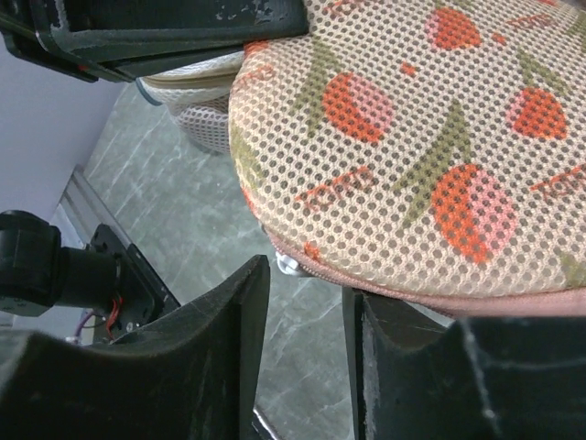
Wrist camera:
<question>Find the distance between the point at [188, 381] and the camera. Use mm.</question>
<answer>67 millimetres</answer>
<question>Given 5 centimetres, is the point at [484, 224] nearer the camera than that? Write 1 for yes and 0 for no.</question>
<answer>0</answer>
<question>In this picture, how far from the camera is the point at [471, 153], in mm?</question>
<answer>111 millimetres</answer>
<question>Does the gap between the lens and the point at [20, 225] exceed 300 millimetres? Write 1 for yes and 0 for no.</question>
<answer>1</answer>
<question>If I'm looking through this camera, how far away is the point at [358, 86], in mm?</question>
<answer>125 millimetres</answer>
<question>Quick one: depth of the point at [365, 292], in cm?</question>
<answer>10.4 centimetres</answer>
